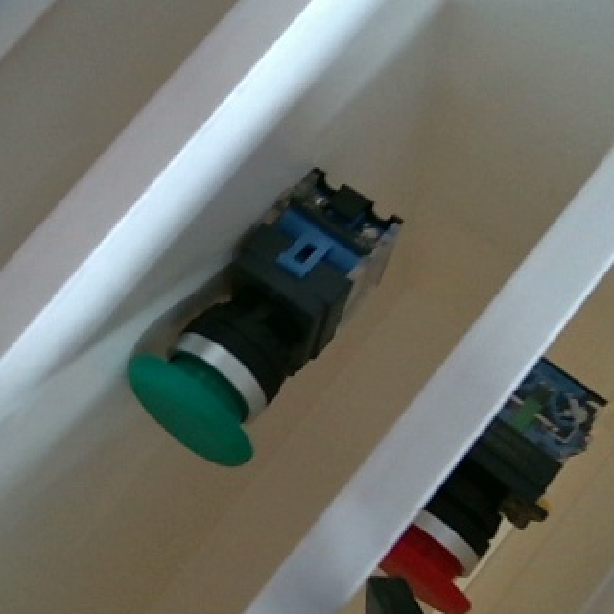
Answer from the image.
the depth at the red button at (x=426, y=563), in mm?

Roughly 230 millimetres from the viewpoint.

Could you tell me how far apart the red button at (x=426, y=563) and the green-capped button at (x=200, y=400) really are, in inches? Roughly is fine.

About 4 inches apart.

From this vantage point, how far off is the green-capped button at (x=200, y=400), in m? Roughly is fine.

I'd say 0.19 metres.

